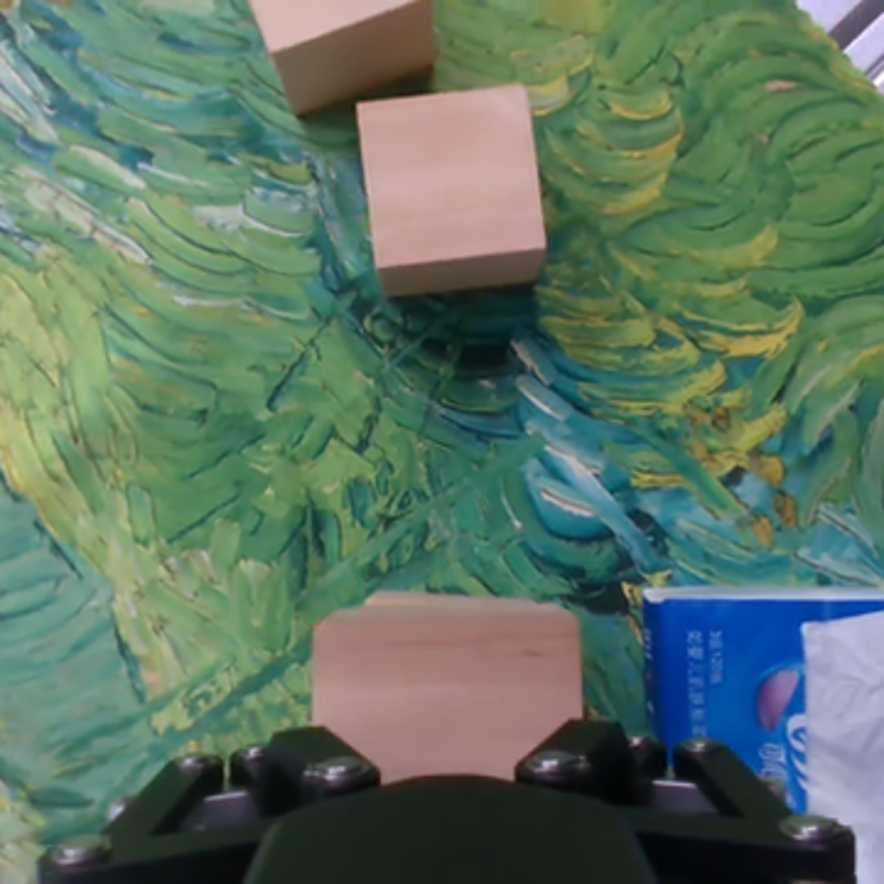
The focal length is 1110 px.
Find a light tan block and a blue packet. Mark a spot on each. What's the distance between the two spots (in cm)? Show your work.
Light tan block: at (445, 143), depth ≈ 38.6 cm
Blue packet: at (723, 634), depth ≈ 38.3 cm
Offset across the image ≈ 19.5 cm
Depth offset = 38.6 - 38.3 = 0.3 cm
Distance = sqrt(offset across the image^2 + depth offset^2) = sqrt(19.5^2 + 0.3^2) = 19.5 cm
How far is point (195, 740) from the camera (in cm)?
42.0
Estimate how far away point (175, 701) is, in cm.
42.1
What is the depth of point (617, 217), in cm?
44.3
